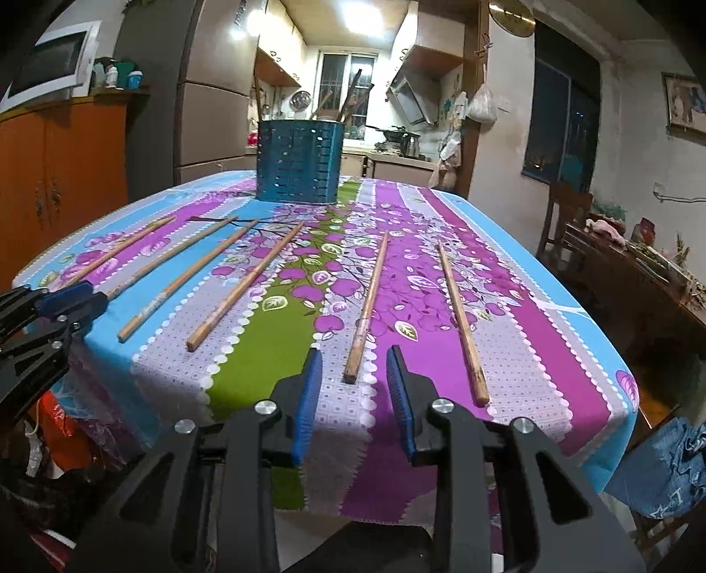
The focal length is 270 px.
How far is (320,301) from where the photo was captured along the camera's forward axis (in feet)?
0.628

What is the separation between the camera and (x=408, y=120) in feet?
8.108

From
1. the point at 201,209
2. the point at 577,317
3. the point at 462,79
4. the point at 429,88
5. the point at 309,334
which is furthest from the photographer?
the point at 429,88

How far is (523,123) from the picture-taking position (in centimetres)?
121.0

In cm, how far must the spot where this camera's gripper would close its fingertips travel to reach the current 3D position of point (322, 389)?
2.0

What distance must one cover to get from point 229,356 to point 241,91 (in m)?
1.458

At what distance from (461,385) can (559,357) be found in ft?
0.328

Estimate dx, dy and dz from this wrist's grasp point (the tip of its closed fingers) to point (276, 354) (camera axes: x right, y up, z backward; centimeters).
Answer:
(-4.4, 0.2, -1.3)

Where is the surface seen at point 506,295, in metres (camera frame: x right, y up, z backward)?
(0.147, -0.004, -0.233)

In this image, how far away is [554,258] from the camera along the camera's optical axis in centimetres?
156.1

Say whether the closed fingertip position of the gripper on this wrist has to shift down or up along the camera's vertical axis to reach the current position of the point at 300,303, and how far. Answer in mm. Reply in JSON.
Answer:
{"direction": "up", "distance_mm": 28}

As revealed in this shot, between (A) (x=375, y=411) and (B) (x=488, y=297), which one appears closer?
(A) (x=375, y=411)

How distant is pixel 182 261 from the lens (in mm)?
221

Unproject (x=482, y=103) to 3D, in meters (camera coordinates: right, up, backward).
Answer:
(0.725, 1.069, -1.136)

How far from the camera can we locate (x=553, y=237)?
5.029 ft

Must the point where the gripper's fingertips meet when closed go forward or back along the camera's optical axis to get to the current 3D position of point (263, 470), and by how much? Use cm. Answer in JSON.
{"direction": "back", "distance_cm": 7.4}

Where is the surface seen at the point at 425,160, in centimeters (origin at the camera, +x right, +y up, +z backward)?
(66.3, 123.6, -227.0)

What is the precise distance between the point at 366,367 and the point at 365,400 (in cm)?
2.3

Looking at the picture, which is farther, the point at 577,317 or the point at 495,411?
the point at 577,317

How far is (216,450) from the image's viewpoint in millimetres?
61

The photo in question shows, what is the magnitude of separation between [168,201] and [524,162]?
73.63 inches

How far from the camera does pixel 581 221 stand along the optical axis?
1.409 metres

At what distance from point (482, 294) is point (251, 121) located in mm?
3024

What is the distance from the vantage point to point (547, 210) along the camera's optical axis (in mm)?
1481

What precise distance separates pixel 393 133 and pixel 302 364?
2432 millimetres

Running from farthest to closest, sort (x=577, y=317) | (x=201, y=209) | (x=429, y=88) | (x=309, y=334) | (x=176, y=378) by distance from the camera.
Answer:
(x=429, y=88) → (x=201, y=209) → (x=577, y=317) → (x=309, y=334) → (x=176, y=378)
